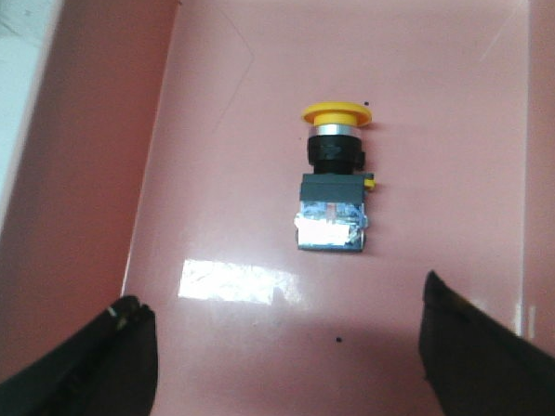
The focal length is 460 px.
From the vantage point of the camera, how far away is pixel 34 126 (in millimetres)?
191

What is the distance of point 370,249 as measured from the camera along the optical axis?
10.28 inches

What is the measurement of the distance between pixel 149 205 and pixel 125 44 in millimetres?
93

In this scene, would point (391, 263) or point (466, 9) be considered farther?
point (466, 9)

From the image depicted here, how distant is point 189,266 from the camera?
270 mm

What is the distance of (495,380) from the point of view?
80 millimetres

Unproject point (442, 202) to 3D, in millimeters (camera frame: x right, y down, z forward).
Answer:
(94, -3, 261)

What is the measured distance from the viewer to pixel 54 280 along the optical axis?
0.21 meters

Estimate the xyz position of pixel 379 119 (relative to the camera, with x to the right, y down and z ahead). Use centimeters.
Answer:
(6.1, -5.3, 27.4)

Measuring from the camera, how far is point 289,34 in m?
0.29

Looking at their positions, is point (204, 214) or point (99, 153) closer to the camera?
point (99, 153)

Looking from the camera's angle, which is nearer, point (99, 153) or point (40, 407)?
point (40, 407)

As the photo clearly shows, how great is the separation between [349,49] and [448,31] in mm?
61

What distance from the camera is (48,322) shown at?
0.701 feet

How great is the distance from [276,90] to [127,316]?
21.1 cm

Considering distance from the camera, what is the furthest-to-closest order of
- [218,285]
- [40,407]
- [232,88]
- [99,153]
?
1. [232,88]
2. [218,285]
3. [99,153]
4. [40,407]

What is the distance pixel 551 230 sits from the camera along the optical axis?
0.722 ft

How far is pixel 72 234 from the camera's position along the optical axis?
0.735ft

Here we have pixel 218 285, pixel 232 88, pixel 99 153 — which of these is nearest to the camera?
pixel 99 153

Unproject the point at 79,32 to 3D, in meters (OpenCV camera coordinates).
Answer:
(-0.092, -0.081, 0.213)

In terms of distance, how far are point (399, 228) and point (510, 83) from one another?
0.11 m

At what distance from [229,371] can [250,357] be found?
14 mm

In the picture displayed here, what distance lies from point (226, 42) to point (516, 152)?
18.7cm
